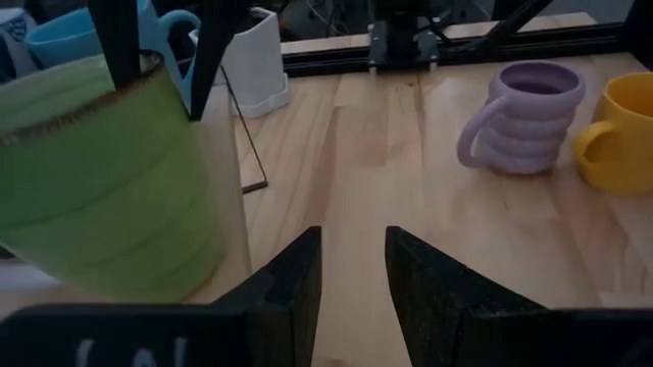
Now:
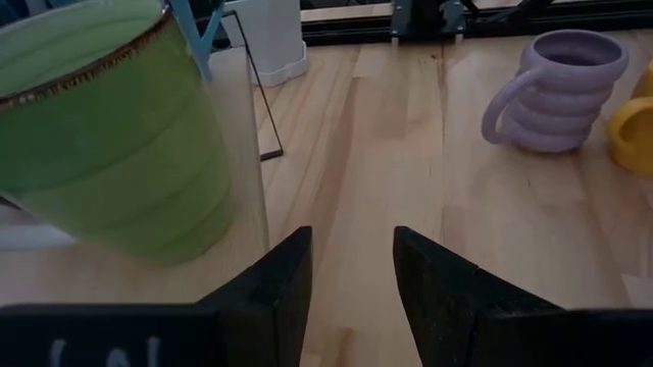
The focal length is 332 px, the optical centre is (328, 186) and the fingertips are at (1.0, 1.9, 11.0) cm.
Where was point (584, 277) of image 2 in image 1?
[561, 293]
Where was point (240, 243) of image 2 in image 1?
[224, 285]
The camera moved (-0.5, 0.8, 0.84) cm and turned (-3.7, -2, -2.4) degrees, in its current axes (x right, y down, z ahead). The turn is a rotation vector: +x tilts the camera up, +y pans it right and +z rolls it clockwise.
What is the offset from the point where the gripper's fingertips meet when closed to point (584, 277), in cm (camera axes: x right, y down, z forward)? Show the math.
Same point in image 1: (561, 293)
Lens distortion: small
With the camera's turn undone = (561, 293) rotated by (3.7, 2, 2.4) degrees = (570, 282)
Parallax in x = 570 − 584 = -14 px
Pixels from centre = 570 − 328 = 242 px
Depth = (focal length × move right − pixels from centre × move ahead) / parallax = (332 × (-0.5) − 242 × 0.84) / (-14) = (-166 − 203.28) / (-14) = -369.28 / (-14) = 26.4 cm
Right of the camera ≈ 20.6 cm
Down from the camera ≈ 7.4 cm
From the fingertips = (right, down, depth) − fingertips = (20.6, 7.4, 26.4) − (1.0, 1.9, 11.0) = (19.6, 5.5, 15.4) cm
Between the fingers? no
